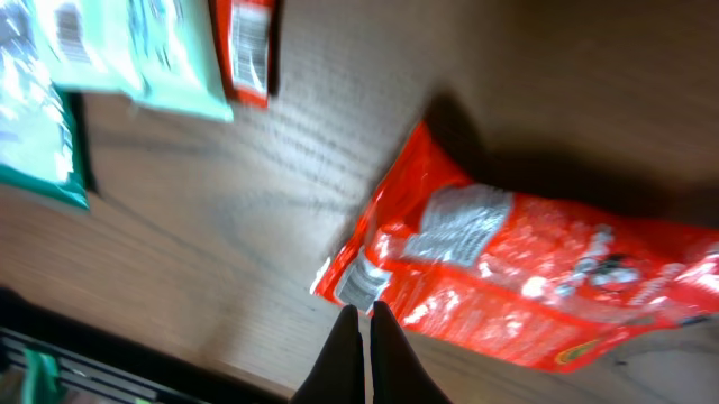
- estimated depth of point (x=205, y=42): 5 inches
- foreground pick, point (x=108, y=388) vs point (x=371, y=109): point (x=371, y=109)
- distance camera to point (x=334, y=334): 3 inches
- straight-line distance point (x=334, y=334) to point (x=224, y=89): 5 inches
